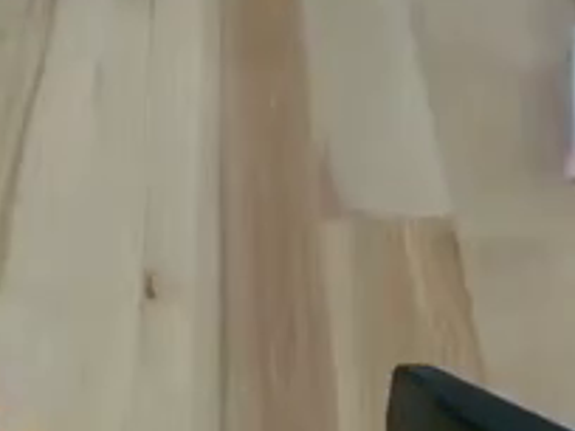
Report the depth value at the spot at column 452, row 347.
Answer:
About 11.4 inches
What's the distance to the spot at column 94, row 111 from the camera position?
Answer:
About 14.4 inches
Tell me the distance from the viewpoint to the spot at column 421, row 35.
Answer:
About 15.6 inches
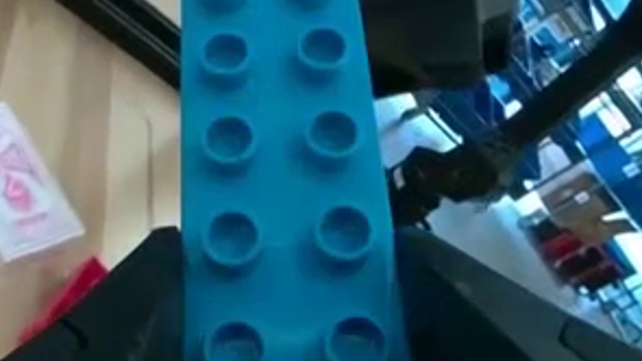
Report the depth value at the spot at column 340, row 353.
Answer:
About 3.9 inches
What's the distance to the spot at column 357, row 188 from the camera position?
Answer:
About 4.4 inches
Tell me the distance from the viewpoint to the spot at column 105, row 7.
Answer:
About 22.2 inches
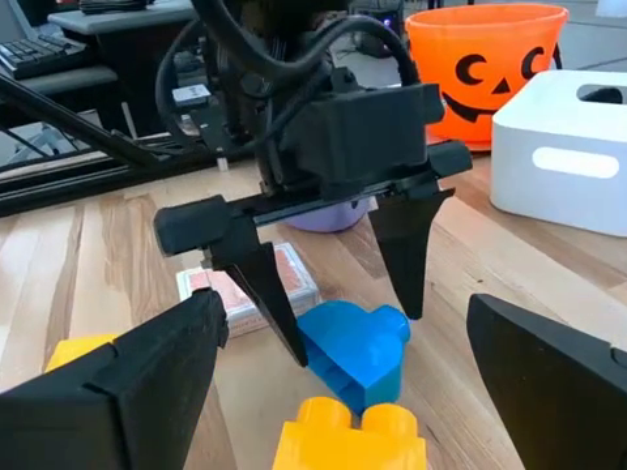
Report the depth value at the spot at column 306, row 98.
Answer:
About 7.9 inches
What's the distance to the spot at column 220, row 444 from the camera position?
Answer:
About 8.7 inches
Tell me the distance from the viewpoint to the spot at column 312, row 405.
Answer:
About 8.0 inches
